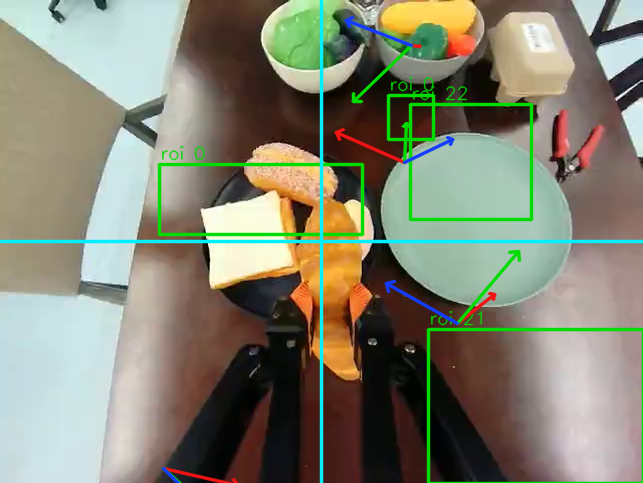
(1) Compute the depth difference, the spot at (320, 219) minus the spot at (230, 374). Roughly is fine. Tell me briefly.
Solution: 66 millimeters more distance.
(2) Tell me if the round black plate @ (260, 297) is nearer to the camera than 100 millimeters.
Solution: No
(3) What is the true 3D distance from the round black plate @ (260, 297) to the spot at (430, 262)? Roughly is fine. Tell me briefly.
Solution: About 241 millimeters, straight-line.
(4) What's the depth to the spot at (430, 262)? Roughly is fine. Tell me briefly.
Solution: Somewhere near 332 millimeters.
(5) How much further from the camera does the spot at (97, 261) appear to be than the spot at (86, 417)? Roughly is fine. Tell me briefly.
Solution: Just about 163 millimeters.
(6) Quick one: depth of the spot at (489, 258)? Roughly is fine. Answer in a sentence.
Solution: It's 331 millimeters away.
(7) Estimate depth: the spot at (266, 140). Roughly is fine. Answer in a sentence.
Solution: It's about 404 millimeters away.
